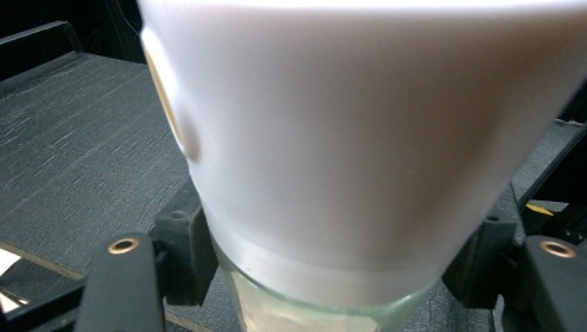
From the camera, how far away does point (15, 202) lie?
0.17 metres

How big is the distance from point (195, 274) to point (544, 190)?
136.9 cm

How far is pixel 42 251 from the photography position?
14.6 cm

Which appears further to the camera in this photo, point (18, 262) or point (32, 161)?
point (18, 262)

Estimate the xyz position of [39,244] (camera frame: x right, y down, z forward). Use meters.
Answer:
(-0.126, 0.039, 0.149)

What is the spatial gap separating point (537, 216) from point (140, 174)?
1518mm

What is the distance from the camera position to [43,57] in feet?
0.98

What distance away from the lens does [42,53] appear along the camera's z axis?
29.9cm

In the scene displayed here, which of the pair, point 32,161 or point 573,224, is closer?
point 32,161

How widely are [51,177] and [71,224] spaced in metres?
0.05

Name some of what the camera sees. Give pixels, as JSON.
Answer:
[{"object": "glass", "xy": [312, 309]}, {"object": "tall white cap", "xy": [346, 139]}]

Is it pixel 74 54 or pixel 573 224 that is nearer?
pixel 74 54

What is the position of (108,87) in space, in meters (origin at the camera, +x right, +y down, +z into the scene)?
(-0.168, -0.071, 0.273)

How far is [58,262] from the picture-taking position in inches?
5.58

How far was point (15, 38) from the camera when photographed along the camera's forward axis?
11.09 inches

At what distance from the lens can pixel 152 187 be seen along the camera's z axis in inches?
7.15

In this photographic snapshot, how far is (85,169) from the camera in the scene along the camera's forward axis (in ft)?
0.62

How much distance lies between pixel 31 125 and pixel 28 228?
4.37 inches
